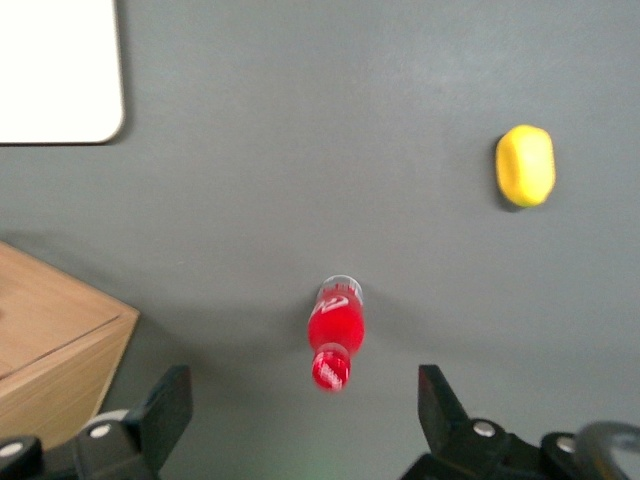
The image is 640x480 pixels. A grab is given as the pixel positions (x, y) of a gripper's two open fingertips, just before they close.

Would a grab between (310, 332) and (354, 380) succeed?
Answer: Yes

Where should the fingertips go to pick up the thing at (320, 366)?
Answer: [[301, 352], [363, 358]]

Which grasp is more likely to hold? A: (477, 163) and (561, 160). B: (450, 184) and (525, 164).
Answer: A

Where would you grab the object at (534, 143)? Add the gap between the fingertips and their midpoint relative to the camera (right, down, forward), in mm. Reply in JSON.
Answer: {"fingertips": [[478, 168], [561, 166]], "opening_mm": 88, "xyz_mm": [209, -78, 410]}

